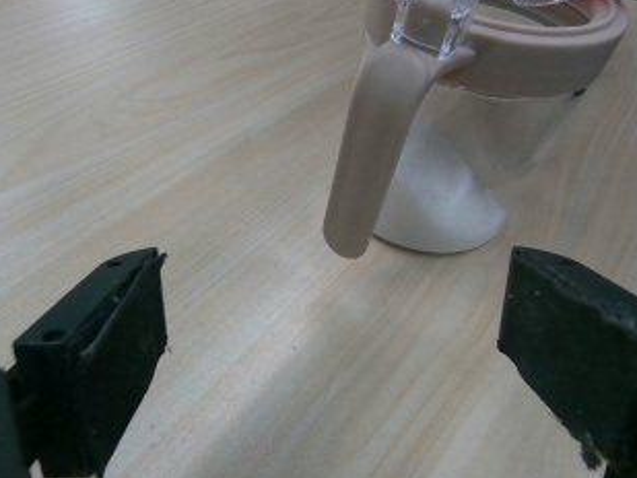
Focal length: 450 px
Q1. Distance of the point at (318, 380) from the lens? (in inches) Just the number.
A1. 5.7

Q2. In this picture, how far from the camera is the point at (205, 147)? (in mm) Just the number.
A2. 216

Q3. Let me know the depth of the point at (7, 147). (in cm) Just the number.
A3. 19.8

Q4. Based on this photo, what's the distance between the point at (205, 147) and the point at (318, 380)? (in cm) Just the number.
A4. 12.8

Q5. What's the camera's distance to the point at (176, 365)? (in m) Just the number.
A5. 0.142

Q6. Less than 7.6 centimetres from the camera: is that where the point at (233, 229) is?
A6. no

